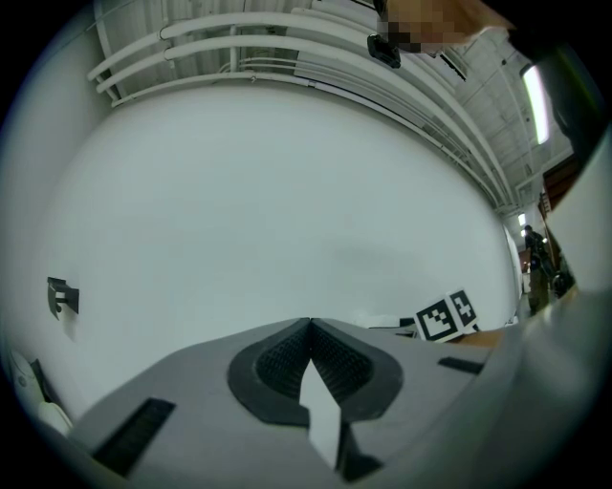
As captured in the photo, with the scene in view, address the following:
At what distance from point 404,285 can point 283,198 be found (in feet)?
1.653

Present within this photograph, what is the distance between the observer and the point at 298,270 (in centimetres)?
37.7

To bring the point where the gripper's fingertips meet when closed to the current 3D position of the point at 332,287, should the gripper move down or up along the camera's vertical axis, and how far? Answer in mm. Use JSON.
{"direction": "down", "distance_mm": 62}

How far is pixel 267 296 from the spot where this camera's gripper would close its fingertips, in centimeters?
26.2

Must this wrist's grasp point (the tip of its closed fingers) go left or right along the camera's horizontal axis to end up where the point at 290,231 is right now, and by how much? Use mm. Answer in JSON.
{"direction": "left", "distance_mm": 58}

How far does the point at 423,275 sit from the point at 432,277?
69 mm

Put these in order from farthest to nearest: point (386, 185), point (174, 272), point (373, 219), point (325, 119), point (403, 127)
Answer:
point (403, 127)
point (325, 119)
point (386, 185)
point (373, 219)
point (174, 272)

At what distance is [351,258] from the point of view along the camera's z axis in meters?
0.426

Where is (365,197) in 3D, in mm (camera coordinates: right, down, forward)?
(232, -190, 536)

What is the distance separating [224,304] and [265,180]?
395 millimetres

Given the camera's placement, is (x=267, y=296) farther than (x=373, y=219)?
No

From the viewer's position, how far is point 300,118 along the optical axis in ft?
2.188

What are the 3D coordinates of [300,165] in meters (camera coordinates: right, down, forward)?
(-0.026, -0.307, 0.516)

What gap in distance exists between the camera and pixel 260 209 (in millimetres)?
414

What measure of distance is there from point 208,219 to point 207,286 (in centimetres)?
19.0

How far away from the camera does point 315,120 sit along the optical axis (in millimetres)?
689

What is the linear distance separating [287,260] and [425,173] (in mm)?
1127

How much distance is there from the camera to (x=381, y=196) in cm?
56.4

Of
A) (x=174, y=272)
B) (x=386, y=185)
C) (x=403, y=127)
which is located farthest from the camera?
(x=403, y=127)

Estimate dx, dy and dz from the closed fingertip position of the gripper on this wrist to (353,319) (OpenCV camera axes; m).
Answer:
(0.117, 0.152, 0.250)

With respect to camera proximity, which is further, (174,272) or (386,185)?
(386,185)

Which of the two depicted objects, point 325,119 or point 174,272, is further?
point 325,119

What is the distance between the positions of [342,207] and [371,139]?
668mm

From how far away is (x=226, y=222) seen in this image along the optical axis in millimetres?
377

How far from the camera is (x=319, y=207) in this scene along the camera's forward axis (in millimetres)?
464

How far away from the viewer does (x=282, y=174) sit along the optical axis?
48.2 centimetres

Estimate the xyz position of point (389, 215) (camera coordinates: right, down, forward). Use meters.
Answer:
(0.334, -0.120, 0.535)
